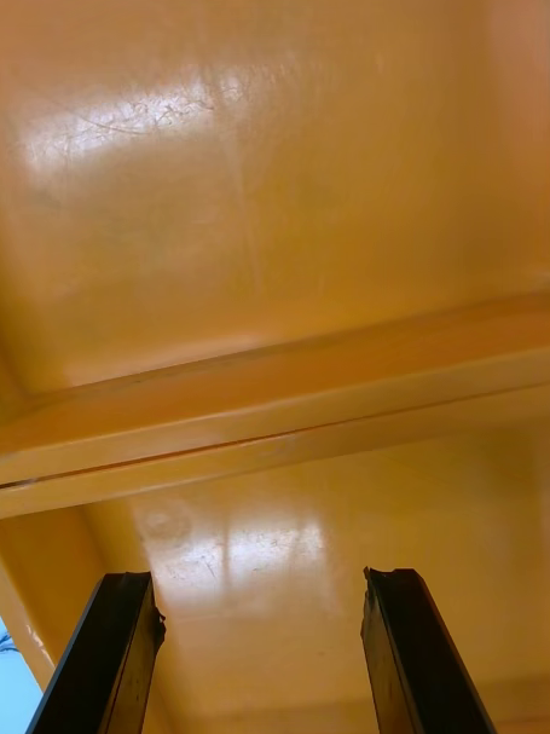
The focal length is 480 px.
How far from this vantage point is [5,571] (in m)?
0.227

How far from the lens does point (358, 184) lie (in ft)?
0.749

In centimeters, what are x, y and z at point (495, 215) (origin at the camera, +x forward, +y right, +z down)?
(23.1, 10.7, -7.3)

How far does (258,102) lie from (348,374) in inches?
5.22

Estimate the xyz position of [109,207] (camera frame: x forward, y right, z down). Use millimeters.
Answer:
(235, -83, -80)

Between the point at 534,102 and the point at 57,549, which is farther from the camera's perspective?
the point at 57,549

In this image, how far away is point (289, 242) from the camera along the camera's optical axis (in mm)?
238

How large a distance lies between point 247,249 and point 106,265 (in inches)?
2.90

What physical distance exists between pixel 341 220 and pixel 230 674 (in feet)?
1.026

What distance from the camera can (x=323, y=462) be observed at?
0.276 metres

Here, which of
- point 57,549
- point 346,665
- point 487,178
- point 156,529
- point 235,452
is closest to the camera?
point 235,452

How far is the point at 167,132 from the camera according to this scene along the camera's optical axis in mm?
223

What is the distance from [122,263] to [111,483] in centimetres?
11.1

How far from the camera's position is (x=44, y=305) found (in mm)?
252

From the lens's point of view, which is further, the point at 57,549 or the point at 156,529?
the point at 156,529

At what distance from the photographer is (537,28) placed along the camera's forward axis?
0.205m

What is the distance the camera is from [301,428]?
0.200 metres

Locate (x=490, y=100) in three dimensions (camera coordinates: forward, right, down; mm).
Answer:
(215, 98, -121)

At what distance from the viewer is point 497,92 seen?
0.213m

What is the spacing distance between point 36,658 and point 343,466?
0.636 feet

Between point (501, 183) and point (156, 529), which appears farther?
point (156, 529)

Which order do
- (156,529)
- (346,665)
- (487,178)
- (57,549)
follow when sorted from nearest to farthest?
(487,178)
(57,549)
(156,529)
(346,665)

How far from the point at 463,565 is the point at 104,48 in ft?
1.125
